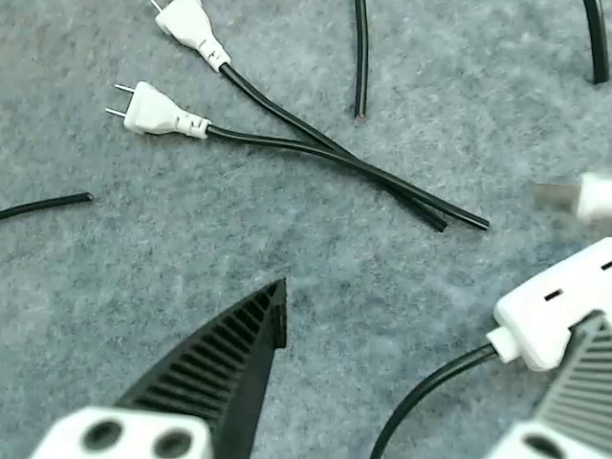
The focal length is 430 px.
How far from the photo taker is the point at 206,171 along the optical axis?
204 millimetres

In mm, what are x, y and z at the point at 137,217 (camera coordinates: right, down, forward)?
(-81, -6, 207)

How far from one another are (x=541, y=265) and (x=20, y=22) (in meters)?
0.293

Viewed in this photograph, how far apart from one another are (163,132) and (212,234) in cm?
5.6

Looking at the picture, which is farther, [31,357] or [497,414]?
[31,357]

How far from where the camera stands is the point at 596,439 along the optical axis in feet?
0.247

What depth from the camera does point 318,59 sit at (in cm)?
20.1

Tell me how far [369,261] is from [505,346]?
59 mm

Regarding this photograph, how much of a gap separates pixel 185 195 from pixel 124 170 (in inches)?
1.41

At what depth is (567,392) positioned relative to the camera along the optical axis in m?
0.086

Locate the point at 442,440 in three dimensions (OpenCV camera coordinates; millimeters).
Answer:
(53, 82, 168)

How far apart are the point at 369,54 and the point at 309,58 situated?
0.091 ft

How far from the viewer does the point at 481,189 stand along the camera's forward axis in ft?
0.585

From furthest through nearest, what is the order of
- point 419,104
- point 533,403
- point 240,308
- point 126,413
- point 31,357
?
point 31,357, point 419,104, point 533,403, point 240,308, point 126,413

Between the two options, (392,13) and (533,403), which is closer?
(533,403)

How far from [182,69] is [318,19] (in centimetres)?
7.1

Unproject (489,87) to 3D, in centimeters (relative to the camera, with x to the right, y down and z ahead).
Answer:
(7.7, -6.0, 18.3)

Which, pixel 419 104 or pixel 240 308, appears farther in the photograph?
pixel 419 104

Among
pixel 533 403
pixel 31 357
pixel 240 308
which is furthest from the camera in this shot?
pixel 31 357

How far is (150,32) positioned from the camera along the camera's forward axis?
222 mm

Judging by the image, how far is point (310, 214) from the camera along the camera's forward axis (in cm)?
19.0

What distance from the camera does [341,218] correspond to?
0.616 feet

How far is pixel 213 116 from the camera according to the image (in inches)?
8.16
